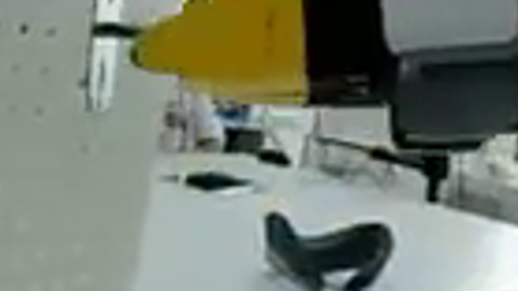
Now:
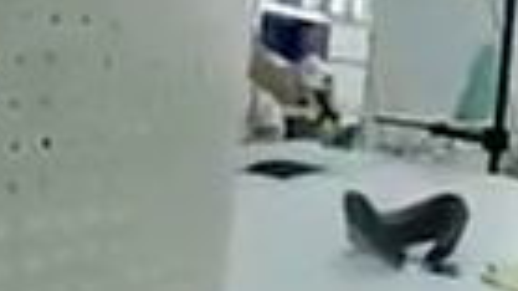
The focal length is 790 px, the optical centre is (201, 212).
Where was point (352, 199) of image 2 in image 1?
[273, 220]
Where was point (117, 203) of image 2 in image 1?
[21, 211]
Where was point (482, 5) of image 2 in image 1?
hidden
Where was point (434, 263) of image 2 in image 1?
out of view
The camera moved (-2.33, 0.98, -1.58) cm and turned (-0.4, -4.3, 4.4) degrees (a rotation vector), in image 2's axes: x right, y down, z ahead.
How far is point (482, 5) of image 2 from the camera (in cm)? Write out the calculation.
Match in image 1: hidden, so can't triangulate
Depth by eye ≈ 216.4 cm
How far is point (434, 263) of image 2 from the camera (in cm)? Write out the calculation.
Match in image 1: out of view, so can't triangulate
Depth by eye ≈ 100.9 cm
